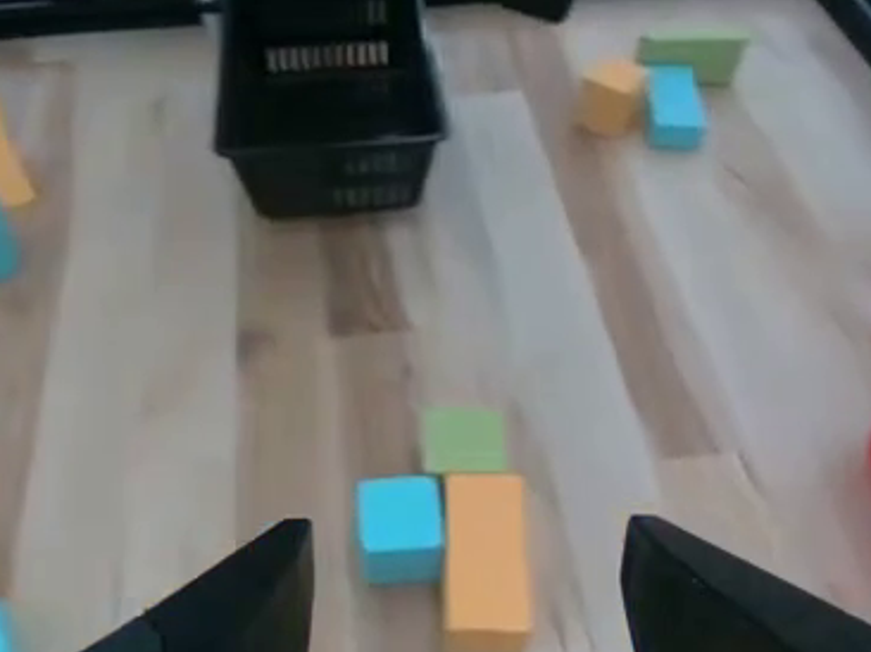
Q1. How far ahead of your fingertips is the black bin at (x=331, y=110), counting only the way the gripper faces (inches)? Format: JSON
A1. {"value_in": 16.0}

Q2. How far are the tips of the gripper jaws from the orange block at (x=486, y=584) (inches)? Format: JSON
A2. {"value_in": 6.3}

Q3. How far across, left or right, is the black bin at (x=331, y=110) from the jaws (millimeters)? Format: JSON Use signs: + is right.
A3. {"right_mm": -52}

